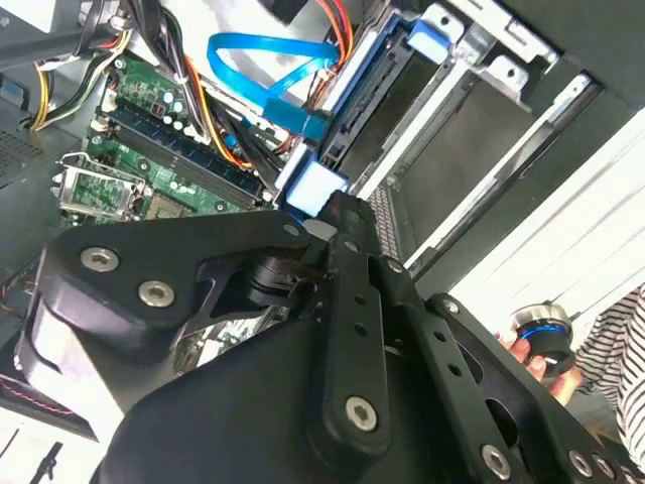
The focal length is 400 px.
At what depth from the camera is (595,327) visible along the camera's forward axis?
1.961ft

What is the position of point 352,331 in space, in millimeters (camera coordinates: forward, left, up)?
(80, -6, -18)

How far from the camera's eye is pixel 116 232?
7.9 cm

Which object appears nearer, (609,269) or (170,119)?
(170,119)

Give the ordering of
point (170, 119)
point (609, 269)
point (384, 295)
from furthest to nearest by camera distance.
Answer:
point (609, 269) → point (170, 119) → point (384, 295)

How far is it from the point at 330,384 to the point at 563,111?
0.158 m

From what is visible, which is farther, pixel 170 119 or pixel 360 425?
pixel 170 119

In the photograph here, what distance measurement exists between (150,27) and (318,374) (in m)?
0.224

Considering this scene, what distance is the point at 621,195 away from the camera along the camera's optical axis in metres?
0.360

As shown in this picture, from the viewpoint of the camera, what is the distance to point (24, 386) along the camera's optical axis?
0.999 ft

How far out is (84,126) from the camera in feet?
1.136

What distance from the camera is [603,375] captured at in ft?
2.031

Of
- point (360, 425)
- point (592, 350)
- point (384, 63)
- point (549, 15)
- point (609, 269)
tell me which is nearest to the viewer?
point (360, 425)

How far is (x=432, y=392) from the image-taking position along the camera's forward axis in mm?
79

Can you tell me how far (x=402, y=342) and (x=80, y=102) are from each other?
338mm

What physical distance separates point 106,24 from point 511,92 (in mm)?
258

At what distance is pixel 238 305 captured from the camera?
0.105m

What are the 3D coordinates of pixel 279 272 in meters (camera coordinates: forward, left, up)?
(0.107, 0.011, -0.009)

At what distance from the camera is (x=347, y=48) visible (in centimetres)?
22.4

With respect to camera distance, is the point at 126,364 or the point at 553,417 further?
the point at 553,417

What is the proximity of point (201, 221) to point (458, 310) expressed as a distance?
76 mm

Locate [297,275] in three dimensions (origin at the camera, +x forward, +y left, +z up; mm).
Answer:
(109, 6, -10)

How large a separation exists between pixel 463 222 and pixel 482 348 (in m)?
0.097
